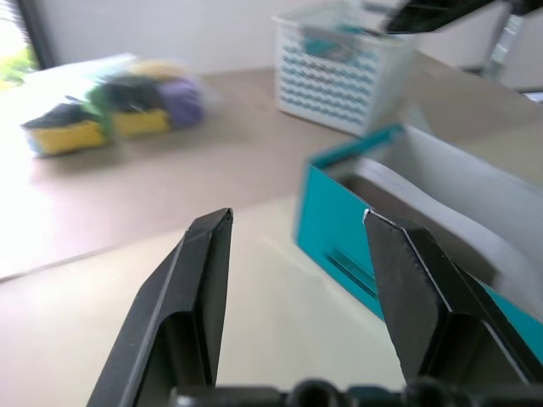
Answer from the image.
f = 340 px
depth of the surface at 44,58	62cm.
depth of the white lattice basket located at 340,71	42cm.
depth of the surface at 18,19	60cm.
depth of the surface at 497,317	6cm.
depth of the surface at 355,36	38cm.
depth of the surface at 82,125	39cm.
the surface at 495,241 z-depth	21cm.
